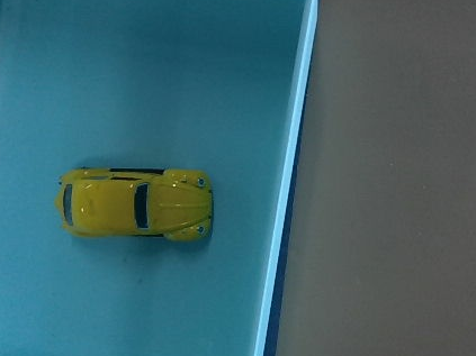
What does the car measure lengthwise? Roughly is fine.
Answer: 104 mm
